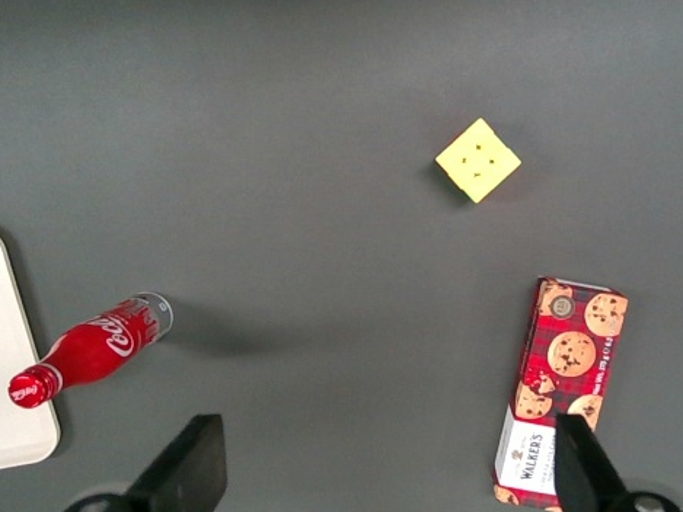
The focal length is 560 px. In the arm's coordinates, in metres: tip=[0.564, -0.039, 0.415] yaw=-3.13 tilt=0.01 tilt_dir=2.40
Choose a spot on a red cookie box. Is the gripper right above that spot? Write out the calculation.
Red cookie box: pixel (561, 386)
Where the gripper would land: (407, 226)
Offset right in the picture: about 0.150 m
Offset up in the picture: about -0.160 m
Picture right, in the arm's axes = (cos(yaw), sin(yaw)) = (cos(-3.13), sin(-3.13)) = (-1.000, -0.012)
Picture up, in the arm's axes = (-sin(yaw), cos(yaw)) = (0.012, -1.000)
Move = offset right * picture right + offset up * picture up = 0.150 * (-1.000, -0.012) + (-0.160) * (0.012, -1.000) = (-0.152, 0.158) m
Target = tip + move = (0.564, -0.039) + (-0.152, 0.158) = (0.412, 0.119) m
Length of the move = sqrt((-0.152)^2 + 0.158^2) = 0.219 m
Lined up (within 0.02 m)? 0.219 >= 0.02, so no
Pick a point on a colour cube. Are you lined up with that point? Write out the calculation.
Colour cube: pixel (478, 160)
Where the gripper would land: (407, 226)
Offset right in the picture: about 0.067 m
Offset up in the picture: about 0.067 m
Picture right, in the arm's axes = (cos(yaw), sin(yaw)) = (cos(-3.13), sin(-3.13)) = (-1.000, -0.012)
Picture up, in the arm's axes = (-sin(yaw), cos(yaw)) = (0.012, -1.000)
Move = offset right * picture right + offset up * picture up = 0.067 * (-1.000, -0.012) + 0.067 * (0.012, -1.000) = (-0.066, -0.068) m
Target = tip + move = (0.564, -0.039) + (-0.066, -0.068) = (0.498, -0.107) m
Length of the move = sqrt((-0.066)^2 + (-0.068)^2) = 0.095 m
Lined up (within 0.02 m)? 0.095 >= 0.02, so no
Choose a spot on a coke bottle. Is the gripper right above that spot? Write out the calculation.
Coke bottle: pixel (89, 351)
Where the gripper would land: (407, 226)
Offset right in the picture: about -0.264 m
Offset up in the picture: about -0.081 m
Picture right, in the arm's axes = (cos(yaw), sin(yaw)) = (cos(-3.13), sin(-3.13)) = (-1.000, -0.012)
Picture up, in the arm's axes = (-sin(yaw), cos(yaw)) = (0.012, -1.000)
Move = offset right * picture right + offset up * picture up = -0.264 * (-1.000, -0.012) + (-0.081) * (0.012, -1.000) = (0.263, 0.084) m
Target = tip + move = (0.564, -0.039) + (0.263, 0.084) = (0.827, 0.045) m
Length of the move = sqrt(0.263^2 + 0.084^2) = 0.276 m
Lined up (within 0.02 m)? 0.276 >= 0.02, so no
